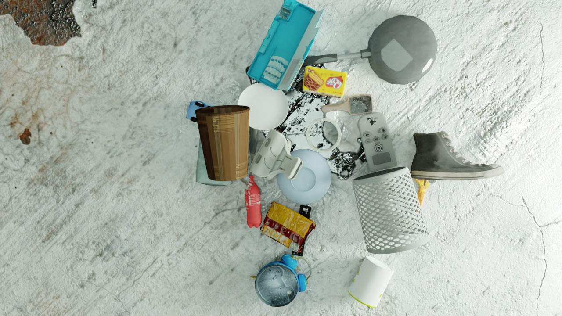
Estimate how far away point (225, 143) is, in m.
0.928
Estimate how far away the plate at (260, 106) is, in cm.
106.9
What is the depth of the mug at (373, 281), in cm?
105.6
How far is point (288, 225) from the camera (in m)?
1.059
